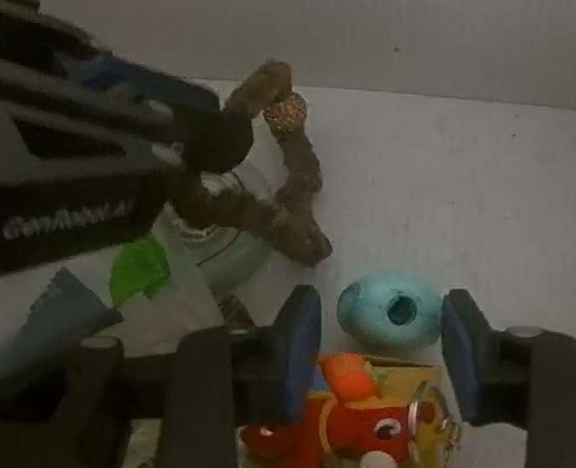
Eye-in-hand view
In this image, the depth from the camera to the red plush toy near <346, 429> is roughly 0.15 m.
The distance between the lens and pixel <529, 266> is 0.20 m.
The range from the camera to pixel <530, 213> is 0.21 m.
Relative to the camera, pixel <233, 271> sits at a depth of 0.20 m.
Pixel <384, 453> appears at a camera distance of 0.14 m.
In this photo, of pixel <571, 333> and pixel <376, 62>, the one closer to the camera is pixel <571, 333>.
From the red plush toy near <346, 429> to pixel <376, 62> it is 0.14 m.
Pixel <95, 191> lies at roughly 0.10 m from the camera.
